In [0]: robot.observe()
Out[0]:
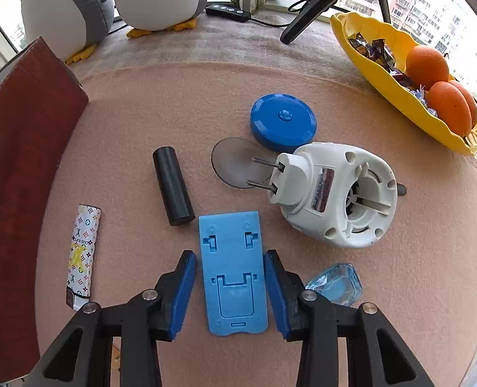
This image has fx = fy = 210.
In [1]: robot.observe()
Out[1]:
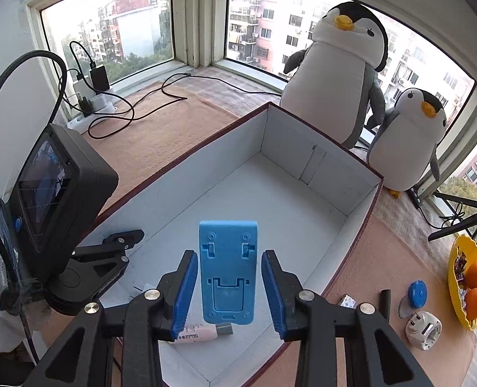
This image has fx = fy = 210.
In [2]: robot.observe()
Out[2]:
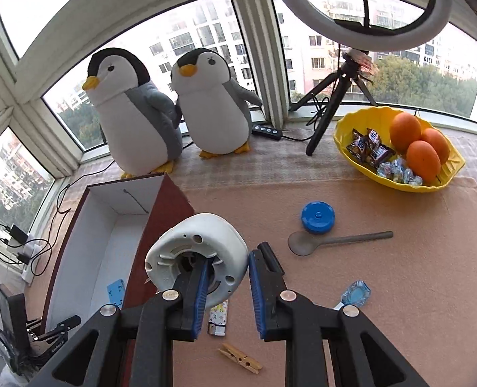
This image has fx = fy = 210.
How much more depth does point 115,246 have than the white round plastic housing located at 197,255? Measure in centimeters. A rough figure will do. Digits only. 24
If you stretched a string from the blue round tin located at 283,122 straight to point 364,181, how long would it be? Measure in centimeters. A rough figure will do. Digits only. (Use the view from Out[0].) 7
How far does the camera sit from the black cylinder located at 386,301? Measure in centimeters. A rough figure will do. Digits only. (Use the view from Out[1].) 21
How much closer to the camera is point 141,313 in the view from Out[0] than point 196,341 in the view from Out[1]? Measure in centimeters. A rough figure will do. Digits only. 13
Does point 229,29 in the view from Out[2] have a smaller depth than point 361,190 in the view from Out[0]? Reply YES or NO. NO.
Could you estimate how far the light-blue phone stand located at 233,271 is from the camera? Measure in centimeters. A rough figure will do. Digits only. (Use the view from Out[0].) 12
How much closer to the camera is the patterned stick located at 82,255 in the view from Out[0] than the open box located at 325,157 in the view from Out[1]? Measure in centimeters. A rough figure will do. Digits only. 15
